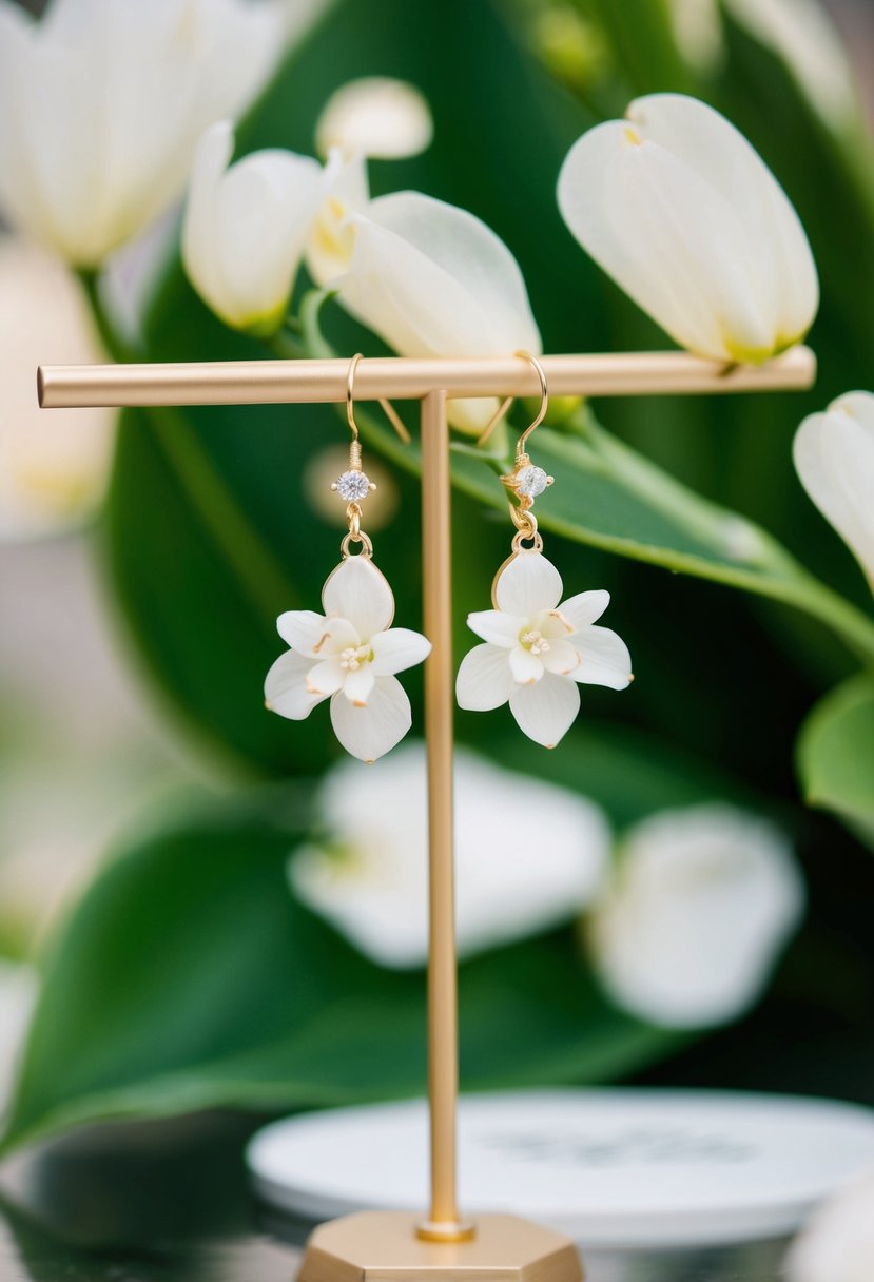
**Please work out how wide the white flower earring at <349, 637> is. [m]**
roughly 0.017 m

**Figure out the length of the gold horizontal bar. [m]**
roughly 0.089 m

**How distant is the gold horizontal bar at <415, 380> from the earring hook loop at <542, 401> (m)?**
roughly 0.015 m

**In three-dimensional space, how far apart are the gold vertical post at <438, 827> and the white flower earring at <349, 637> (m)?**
roughly 0.030 m

